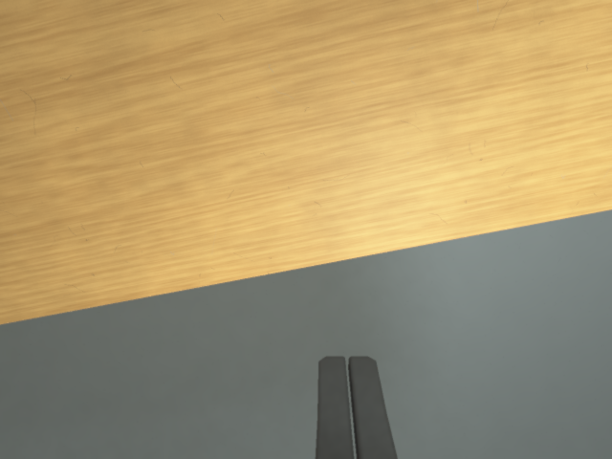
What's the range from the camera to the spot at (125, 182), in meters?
0.41 m
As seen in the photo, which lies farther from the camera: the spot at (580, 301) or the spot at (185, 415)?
the spot at (185, 415)
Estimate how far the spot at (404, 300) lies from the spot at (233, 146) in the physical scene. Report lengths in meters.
1.51 m
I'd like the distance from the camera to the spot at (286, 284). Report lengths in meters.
1.75 m
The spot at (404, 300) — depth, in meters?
1.81 m
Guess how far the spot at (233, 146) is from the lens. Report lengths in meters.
0.40 m
